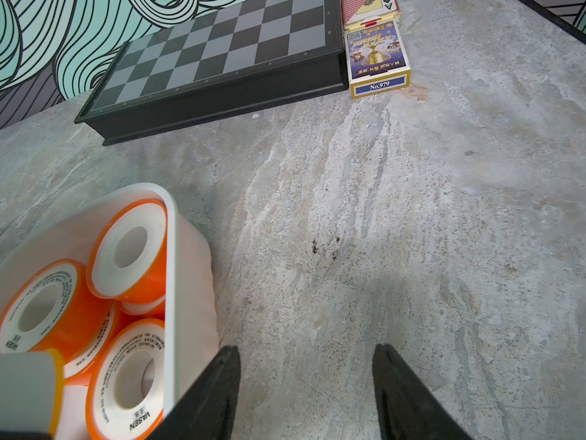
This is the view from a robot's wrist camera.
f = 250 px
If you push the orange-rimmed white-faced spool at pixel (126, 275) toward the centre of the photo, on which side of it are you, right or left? left
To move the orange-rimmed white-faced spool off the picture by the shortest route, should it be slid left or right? left
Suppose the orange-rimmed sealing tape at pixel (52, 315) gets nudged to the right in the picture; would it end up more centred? yes
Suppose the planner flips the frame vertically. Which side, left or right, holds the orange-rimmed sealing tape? left
